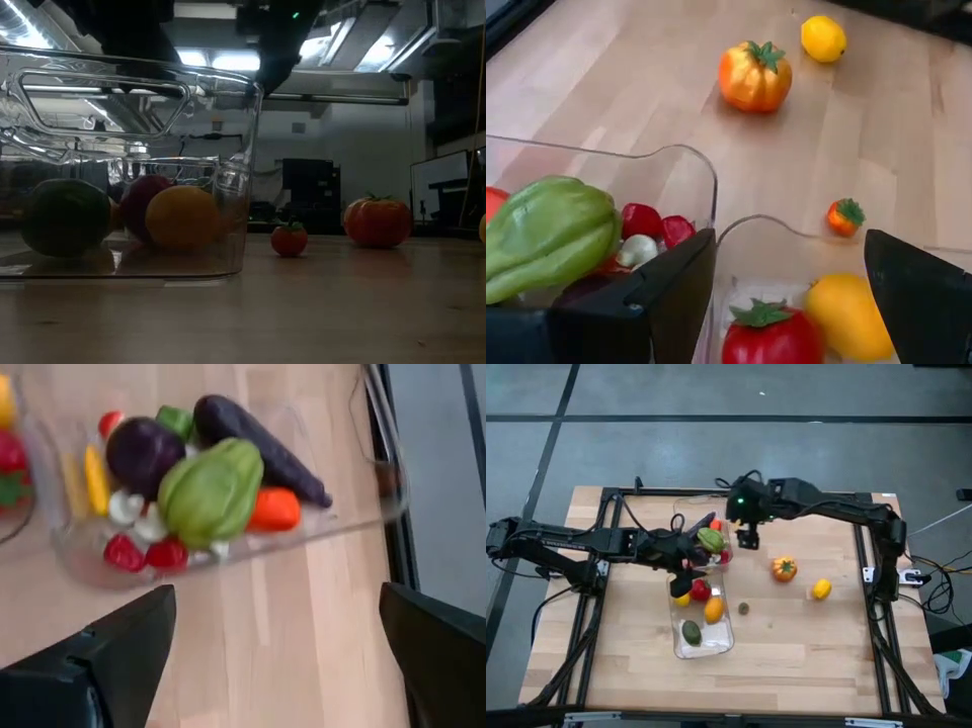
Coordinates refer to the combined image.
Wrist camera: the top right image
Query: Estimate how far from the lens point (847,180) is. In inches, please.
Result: It's about 13.4 in away.
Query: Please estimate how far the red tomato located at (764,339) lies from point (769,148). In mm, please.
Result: 205 mm
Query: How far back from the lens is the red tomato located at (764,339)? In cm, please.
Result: Close to 19.9 cm.
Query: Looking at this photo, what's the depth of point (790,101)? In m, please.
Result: The depth is 0.393 m.
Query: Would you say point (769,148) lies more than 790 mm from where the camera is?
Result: no
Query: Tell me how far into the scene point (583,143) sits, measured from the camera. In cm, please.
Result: Depth: 34.3 cm.
